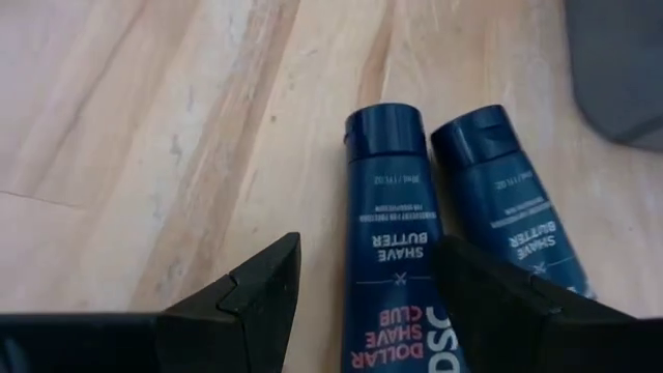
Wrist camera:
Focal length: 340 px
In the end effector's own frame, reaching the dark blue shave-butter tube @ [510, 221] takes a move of five centimetres to the right, one centimetre up and zero centimetres forward.
